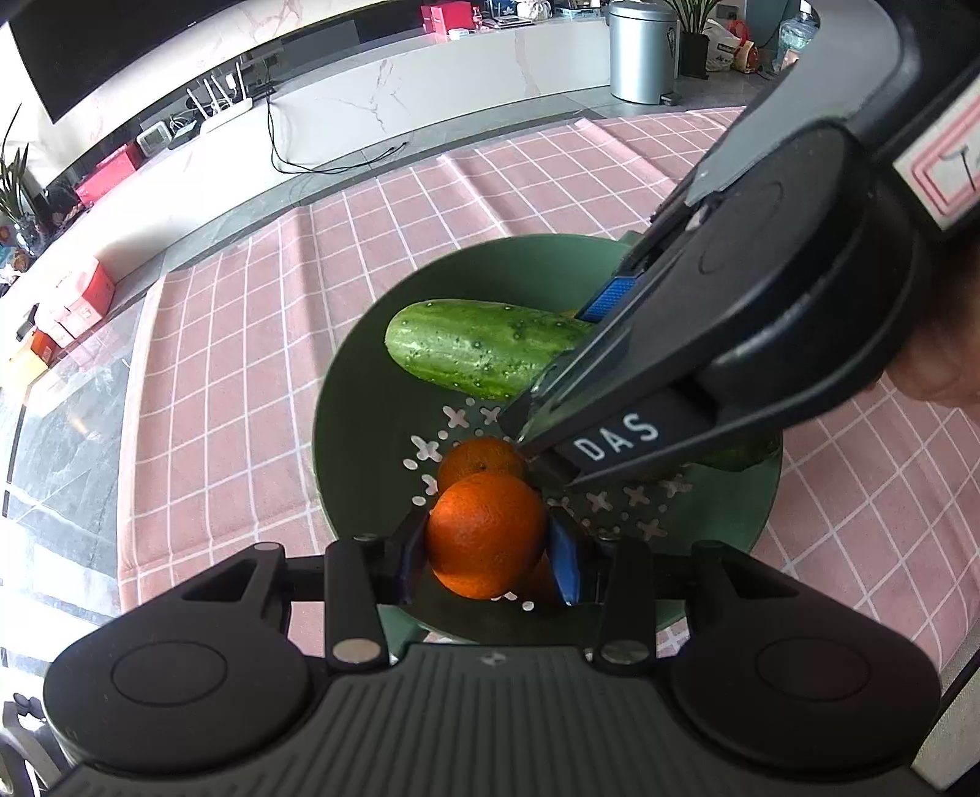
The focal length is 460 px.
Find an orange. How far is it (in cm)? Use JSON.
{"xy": [484, 532], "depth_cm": 13.3}
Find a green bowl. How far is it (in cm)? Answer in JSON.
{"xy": [372, 408], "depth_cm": 22.1}
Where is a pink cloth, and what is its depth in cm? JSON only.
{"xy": [876, 515], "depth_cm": 20.2}
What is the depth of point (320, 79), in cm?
110.7
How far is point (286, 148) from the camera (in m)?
1.227
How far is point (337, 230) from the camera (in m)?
0.400
